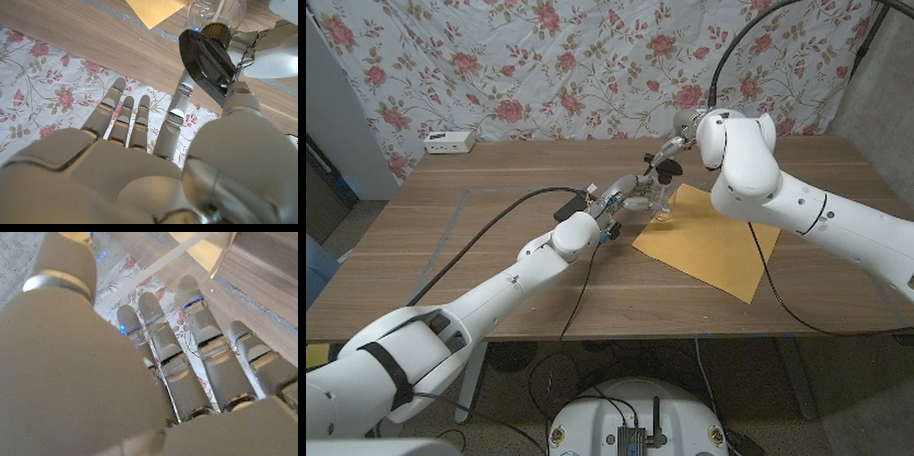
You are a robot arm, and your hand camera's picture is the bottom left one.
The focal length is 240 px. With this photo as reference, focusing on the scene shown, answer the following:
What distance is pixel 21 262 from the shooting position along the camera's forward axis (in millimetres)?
763

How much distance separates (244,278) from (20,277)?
74.8 centimetres

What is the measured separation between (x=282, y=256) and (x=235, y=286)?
0.368 feet

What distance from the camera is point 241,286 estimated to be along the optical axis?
0.859 feet

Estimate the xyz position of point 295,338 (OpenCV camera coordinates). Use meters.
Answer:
(0.151, -0.005, 0.250)

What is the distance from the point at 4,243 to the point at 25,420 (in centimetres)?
81.7

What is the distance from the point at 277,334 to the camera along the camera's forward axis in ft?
0.920

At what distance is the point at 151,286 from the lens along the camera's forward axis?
0.427ft

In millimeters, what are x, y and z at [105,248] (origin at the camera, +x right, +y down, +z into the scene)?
(-22, -43, 124)

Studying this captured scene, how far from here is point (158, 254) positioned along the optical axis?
127 millimetres

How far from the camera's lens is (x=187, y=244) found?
129 mm

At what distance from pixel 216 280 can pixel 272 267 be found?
0.128m

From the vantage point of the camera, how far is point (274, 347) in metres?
0.323

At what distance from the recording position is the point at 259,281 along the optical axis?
8.65 inches

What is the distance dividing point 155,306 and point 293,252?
0.316 ft

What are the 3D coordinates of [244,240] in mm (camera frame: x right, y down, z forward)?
(73, -73, 190)

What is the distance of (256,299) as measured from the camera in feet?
0.843
